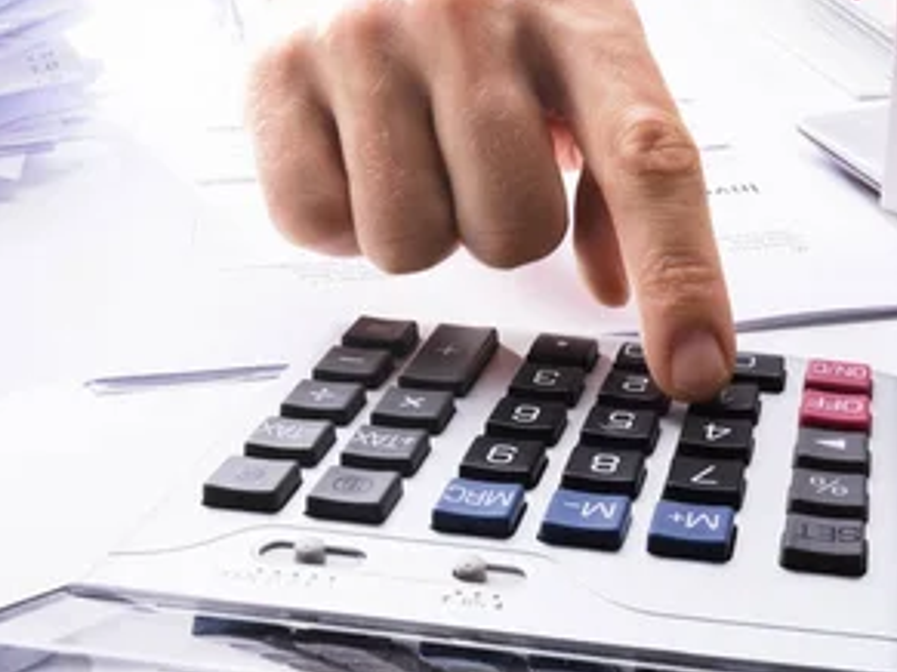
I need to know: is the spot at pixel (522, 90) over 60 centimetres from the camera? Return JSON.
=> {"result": false}
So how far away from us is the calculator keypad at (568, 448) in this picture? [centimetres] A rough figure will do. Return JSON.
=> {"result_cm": 40}
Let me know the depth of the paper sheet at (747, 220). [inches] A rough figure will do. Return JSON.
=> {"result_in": 21}
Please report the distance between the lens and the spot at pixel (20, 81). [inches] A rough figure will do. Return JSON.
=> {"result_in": 23}
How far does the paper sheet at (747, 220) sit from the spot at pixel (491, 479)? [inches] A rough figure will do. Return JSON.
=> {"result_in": 7}
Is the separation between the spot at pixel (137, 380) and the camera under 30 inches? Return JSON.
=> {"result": true}
